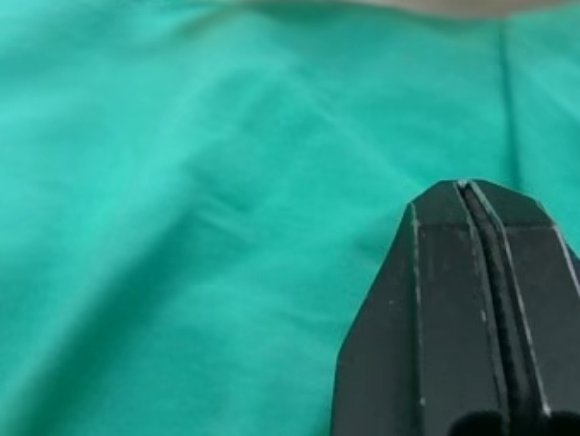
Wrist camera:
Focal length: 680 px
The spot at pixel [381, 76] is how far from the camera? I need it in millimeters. approx. 143 mm
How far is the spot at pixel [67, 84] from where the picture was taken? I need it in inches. approx. 6.1 in
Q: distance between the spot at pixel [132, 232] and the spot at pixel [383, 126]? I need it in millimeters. approx. 52 mm
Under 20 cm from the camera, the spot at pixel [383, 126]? yes
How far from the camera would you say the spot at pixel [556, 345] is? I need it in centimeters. approx. 6.0 cm
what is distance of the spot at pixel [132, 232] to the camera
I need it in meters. approx. 0.108 m
